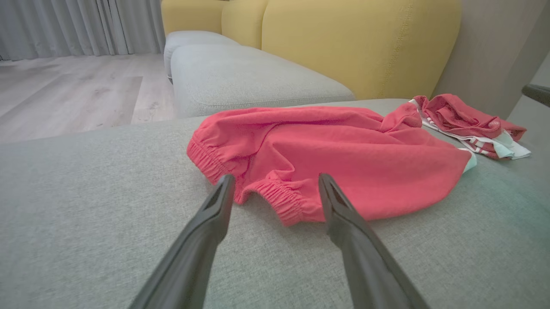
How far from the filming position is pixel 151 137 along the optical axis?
275 millimetres

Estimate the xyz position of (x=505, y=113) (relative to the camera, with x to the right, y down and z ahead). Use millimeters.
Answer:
(763, -165, 655)

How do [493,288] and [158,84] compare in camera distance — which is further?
[158,84]

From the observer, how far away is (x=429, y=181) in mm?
199

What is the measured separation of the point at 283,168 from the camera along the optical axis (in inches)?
7.28

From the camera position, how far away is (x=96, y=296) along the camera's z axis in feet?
0.386

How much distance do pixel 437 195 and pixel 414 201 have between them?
29mm

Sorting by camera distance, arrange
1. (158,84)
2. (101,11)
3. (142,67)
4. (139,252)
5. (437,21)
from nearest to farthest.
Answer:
(139,252) → (437,21) → (158,84) → (142,67) → (101,11)

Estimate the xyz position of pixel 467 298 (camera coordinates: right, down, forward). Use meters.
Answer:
(0.134, 0.094, 0.138)

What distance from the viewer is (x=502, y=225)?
19.3 centimetres

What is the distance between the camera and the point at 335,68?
836 millimetres

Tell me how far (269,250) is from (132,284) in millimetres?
88

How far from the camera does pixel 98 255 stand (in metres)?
0.137

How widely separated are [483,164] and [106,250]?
432mm

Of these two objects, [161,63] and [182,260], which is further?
[161,63]

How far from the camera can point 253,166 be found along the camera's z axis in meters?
0.191

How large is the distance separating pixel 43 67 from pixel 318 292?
328.5 cm

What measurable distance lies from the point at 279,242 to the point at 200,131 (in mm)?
111

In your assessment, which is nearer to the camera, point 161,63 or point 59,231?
point 59,231

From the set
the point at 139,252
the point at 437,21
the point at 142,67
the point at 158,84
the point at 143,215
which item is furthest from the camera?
the point at 142,67

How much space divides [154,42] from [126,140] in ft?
11.162

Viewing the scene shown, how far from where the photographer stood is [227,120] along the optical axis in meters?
0.181

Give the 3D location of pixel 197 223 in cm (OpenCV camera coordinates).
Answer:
(-2.7, 2.1, 7.4)
